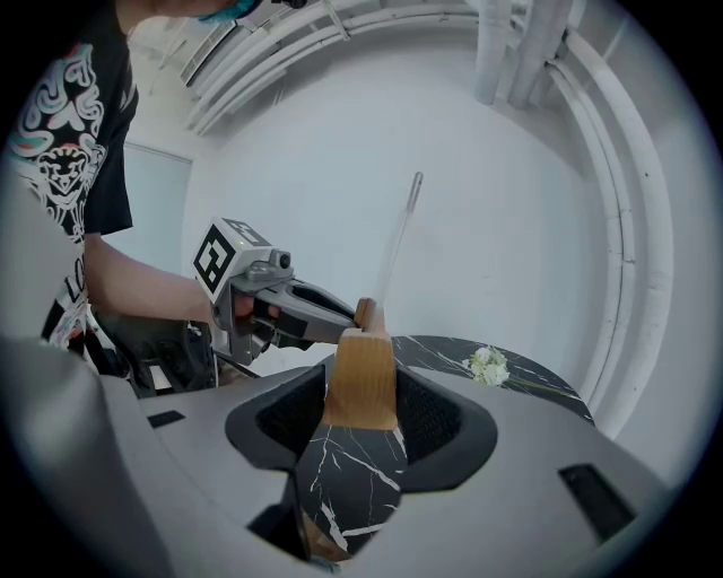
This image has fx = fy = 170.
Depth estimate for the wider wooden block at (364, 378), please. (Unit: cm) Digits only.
8.9
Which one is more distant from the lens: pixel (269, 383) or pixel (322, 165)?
pixel (322, 165)
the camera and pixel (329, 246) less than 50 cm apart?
No
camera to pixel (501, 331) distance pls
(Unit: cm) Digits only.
62.6
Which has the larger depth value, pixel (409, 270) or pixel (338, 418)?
pixel (409, 270)
